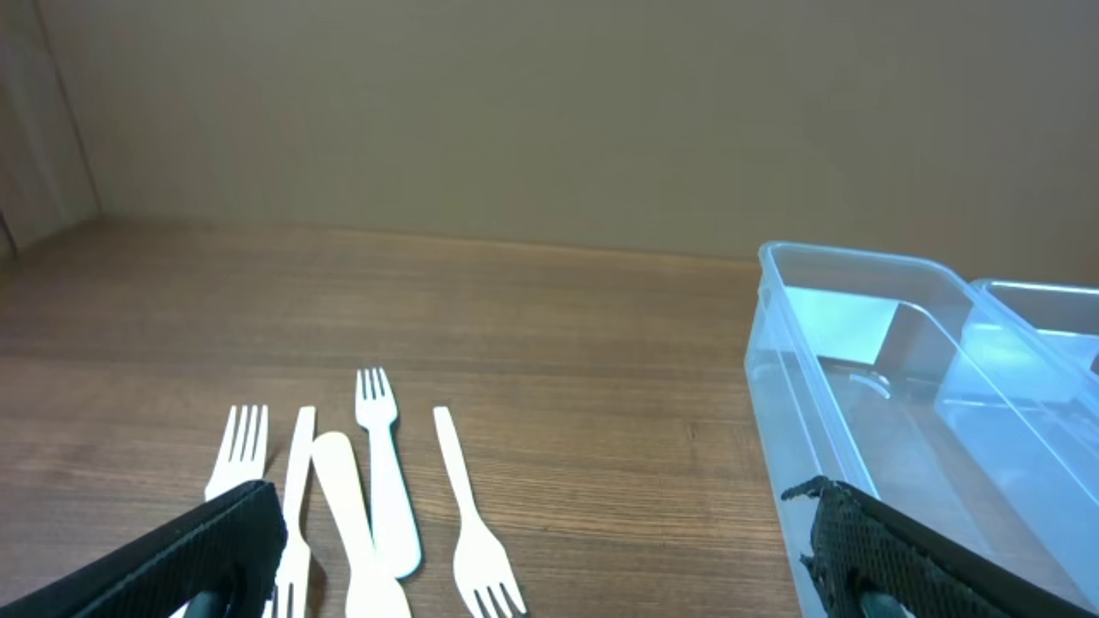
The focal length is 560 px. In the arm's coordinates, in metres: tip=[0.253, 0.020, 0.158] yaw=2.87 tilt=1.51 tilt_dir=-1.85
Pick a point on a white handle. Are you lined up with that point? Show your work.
White handle: at (390, 508)
Going straight down, the gripper lands: below the image
Error right in the image ≈ -0.073 m
Error up in the image ≈ 0.138 m
Image right, in the arm's axes = (cos(yaw), sin(yaw)) = (cos(2.87), sin(2.87)) = (-0.963, 0.268)
Image up, in the arm's axes = (-sin(yaw), cos(yaw)) = (-0.268, -0.963)
Move = error right * image right + error up * image up = -0.073 * (-0.963, 0.268) + 0.138 * (-0.268, -0.963) = (0.033, -0.152) m
Target = tip + move = (0.253, 0.020) + (0.033, -0.152) = (0.286, -0.132) m
Length of the move = sqrt(0.033^2 + (-0.152)^2) = 0.156 m
Lined up (within 0.02 m)? 0.156 >= 0.02, so no
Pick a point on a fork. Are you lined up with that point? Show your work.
Fork: at (483, 567)
Going straight down, the gripper lands: below the image
Error right in the image ≈ -0.021 m
Error up in the image ≈ 0.107 m
Image right, in the arm's axes = (cos(yaw), sin(yaw)) = (cos(2.87), sin(2.87)) = (-0.963, 0.268)
Image up, in the arm's axes = (-sin(yaw), cos(yaw)) = (-0.268, -0.963)
Move = error right * image right + error up * image up = -0.021 * (-0.963, 0.268) + 0.107 * (-0.268, -0.963) = (-0.008, -0.109) m
Target = tip + move = (0.253, 0.020) + (-0.008, -0.109) = (0.245, -0.089) m
Length of the move = sqrt((-0.008)^2 + (-0.109)^2) = 0.109 m
Lined up (within 0.02 m)? 0.109 >= 0.02, so no
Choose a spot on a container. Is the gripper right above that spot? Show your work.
Container: at (886, 363)
Going straight down, the gripper lands: below the image
Error right in the image ≈ 0.273 m
Error up in the image ≈ 0.288 m
Image right, in the arm's axes = (cos(yaw), sin(yaw)) = (cos(2.87), sin(2.87)) = (-0.963, 0.268)
Image up, in the arm's axes = (-sin(yaw), cos(yaw)) = (-0.268, -0.963)
Move = error right * image right + error up * image up = 0.273 * (-0.963, 0.268) + 0.288 * (-0.268, -0.963) = (-0.340, -0.204) m
Target = tip + move = (0.253, 0.020) + (-0.340, -0.204) = (-0.087, -0.184) m
Length of the move = sqrt((-0.340)^2 + (-0.204)^2) = 0.397 m
Lined up (within 0.02 m)? 0.397 >= 0.02, so no
